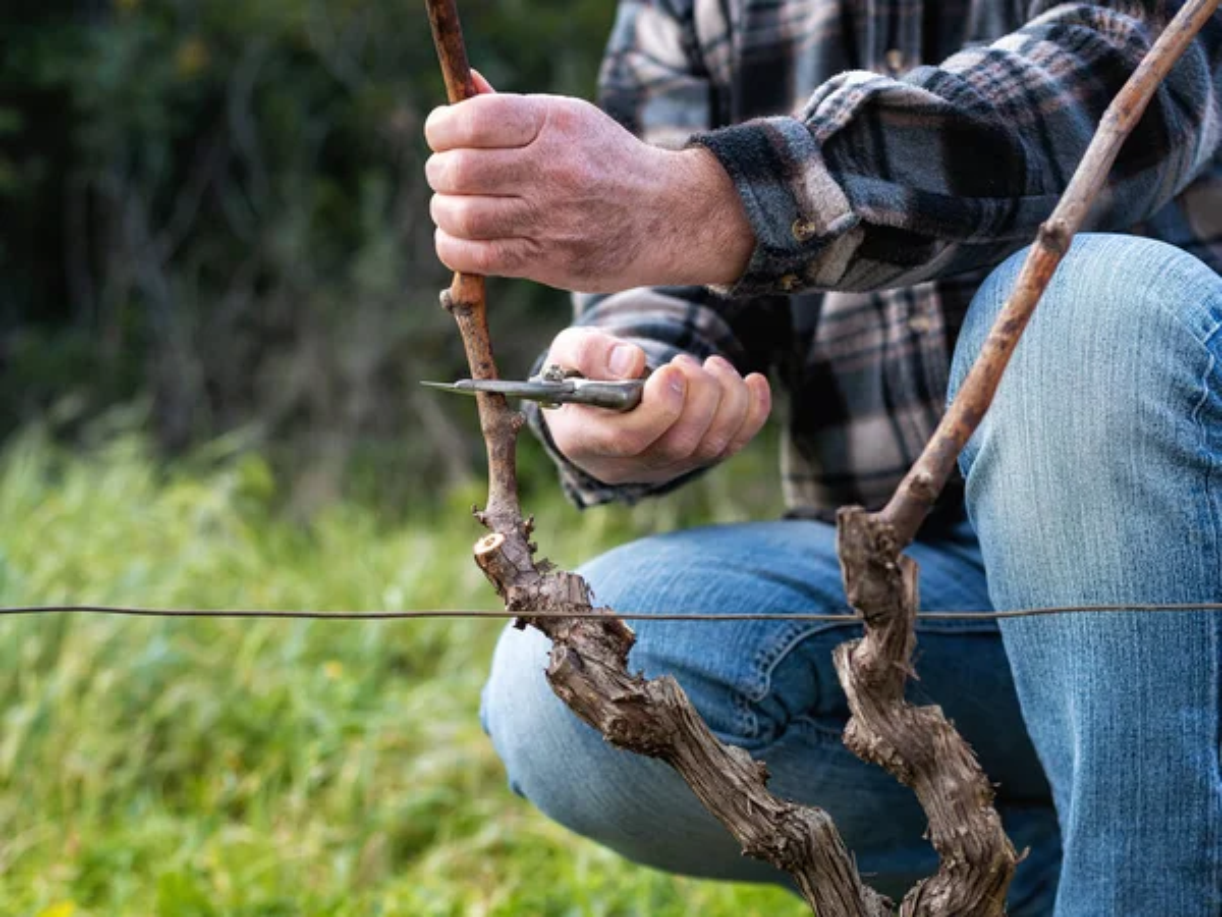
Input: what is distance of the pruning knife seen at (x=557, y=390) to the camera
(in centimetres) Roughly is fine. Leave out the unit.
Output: 125
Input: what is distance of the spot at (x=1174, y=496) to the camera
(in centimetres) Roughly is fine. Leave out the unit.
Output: 120
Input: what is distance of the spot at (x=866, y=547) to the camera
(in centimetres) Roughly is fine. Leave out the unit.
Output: 104
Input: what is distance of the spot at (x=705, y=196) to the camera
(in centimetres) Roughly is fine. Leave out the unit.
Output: 124
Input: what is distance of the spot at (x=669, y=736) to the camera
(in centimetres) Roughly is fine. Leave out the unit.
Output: 114
